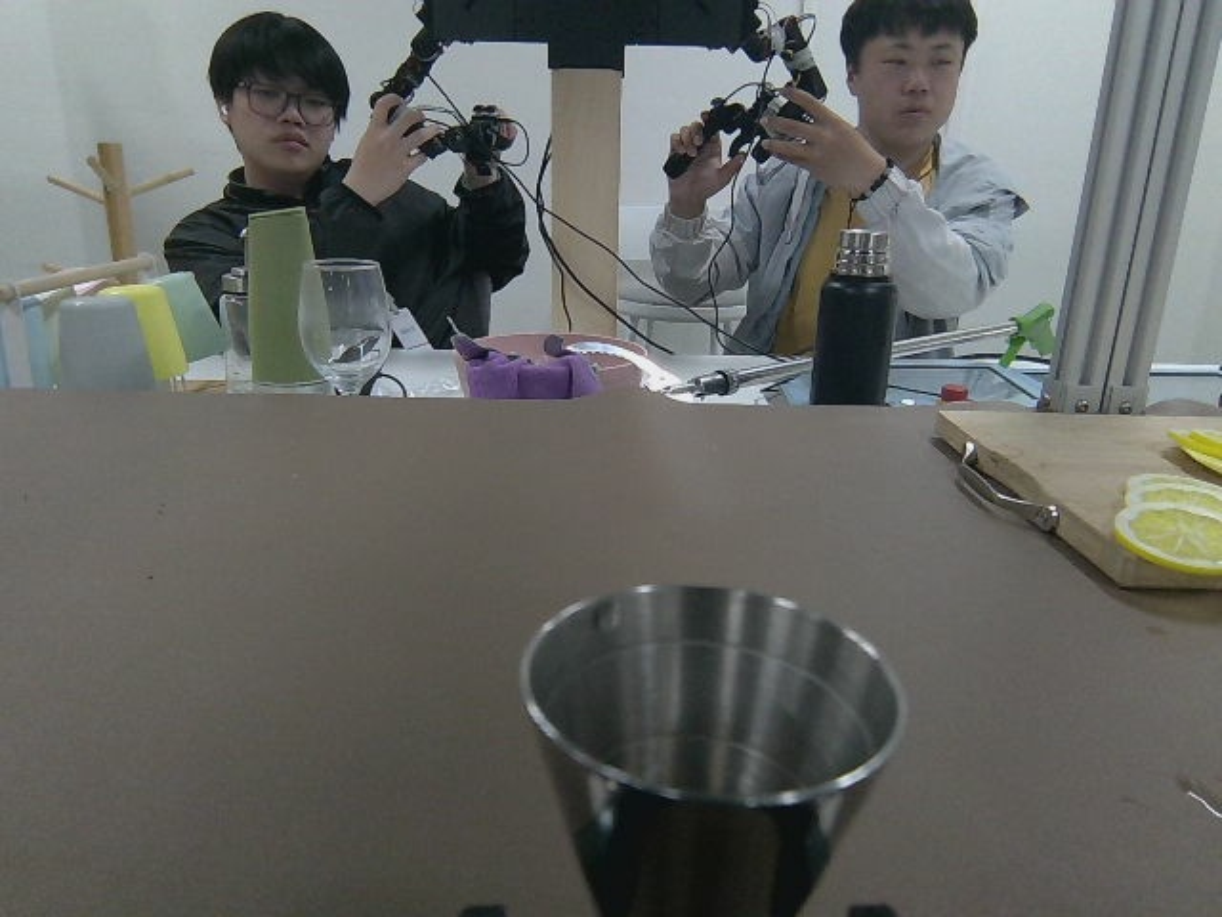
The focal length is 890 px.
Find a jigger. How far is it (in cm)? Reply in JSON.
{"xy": [709, 734], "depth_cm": 17.9}
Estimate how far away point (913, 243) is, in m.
1.25
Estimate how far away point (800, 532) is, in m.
0.45
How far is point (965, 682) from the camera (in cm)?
32.2
